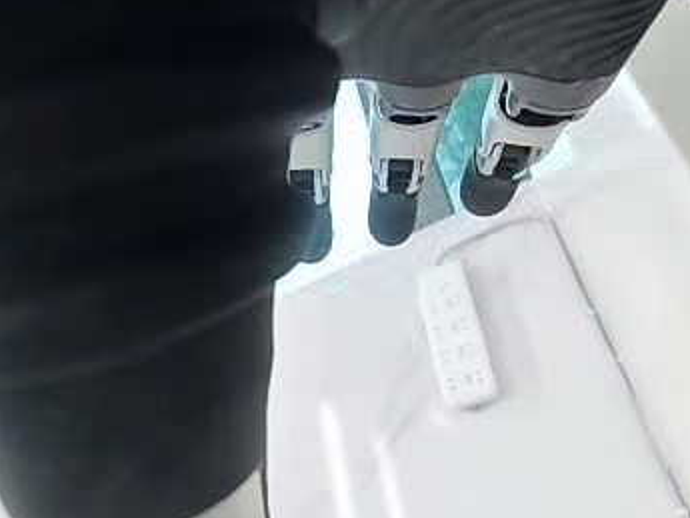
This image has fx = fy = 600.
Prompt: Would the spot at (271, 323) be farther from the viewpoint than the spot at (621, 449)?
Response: no

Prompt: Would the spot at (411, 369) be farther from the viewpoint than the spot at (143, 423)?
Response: yes

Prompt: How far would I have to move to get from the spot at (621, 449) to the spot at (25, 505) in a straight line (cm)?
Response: 57.4

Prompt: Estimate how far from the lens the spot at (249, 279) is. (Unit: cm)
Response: 6.2

